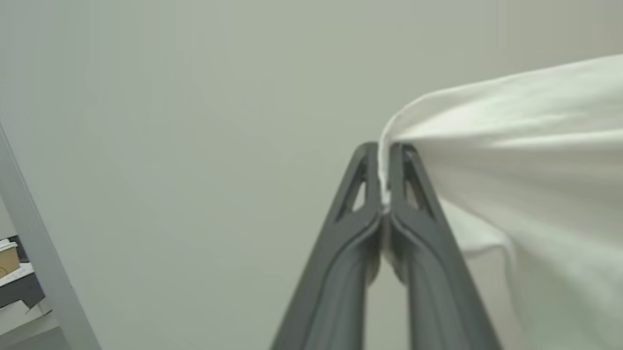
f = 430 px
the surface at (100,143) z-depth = 0.36 meters
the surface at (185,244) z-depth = 0.38 meters
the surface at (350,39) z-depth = 0.33 meters
